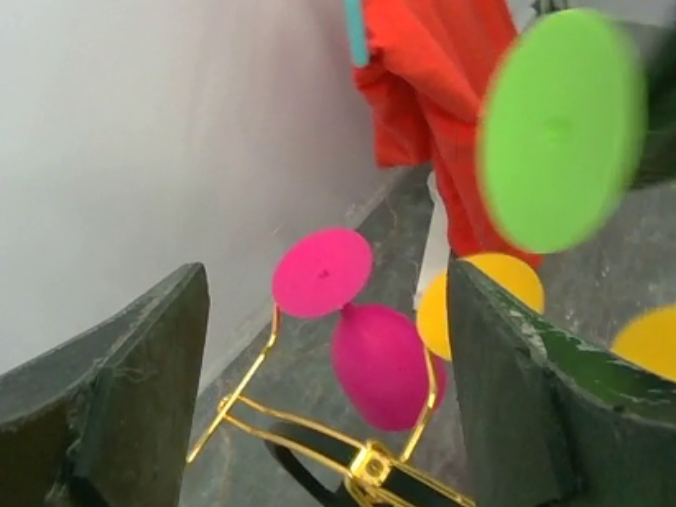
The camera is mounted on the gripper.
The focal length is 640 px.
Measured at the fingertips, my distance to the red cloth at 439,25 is 39.9 cm.
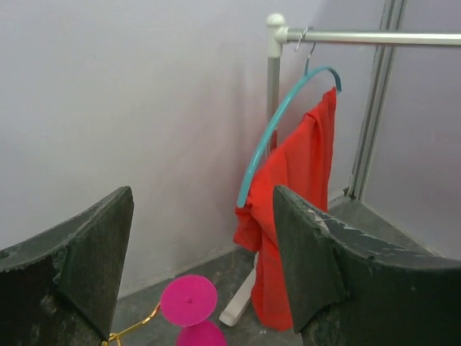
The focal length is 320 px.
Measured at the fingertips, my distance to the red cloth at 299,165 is 41.2 cm.
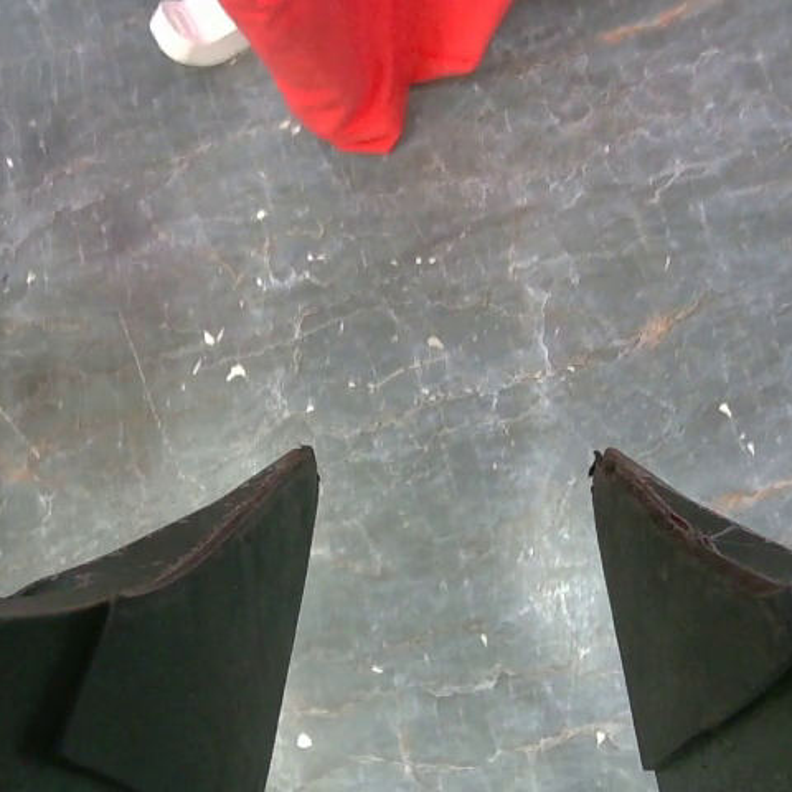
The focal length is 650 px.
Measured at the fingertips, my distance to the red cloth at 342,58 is 21.0 cm.
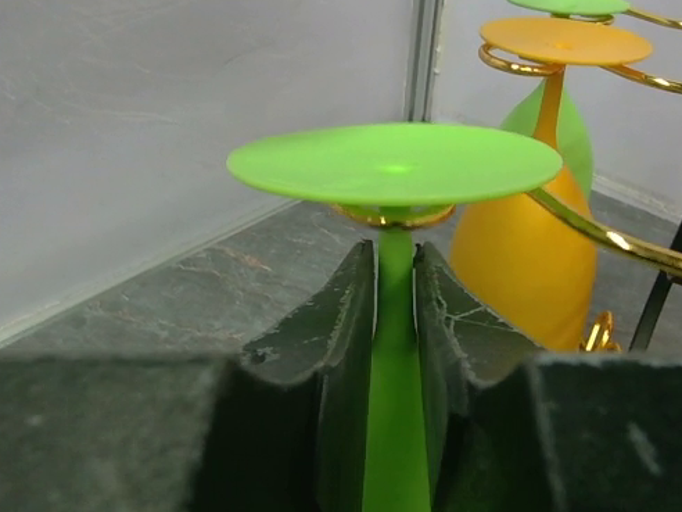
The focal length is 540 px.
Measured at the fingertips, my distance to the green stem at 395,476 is 5.5 cm.
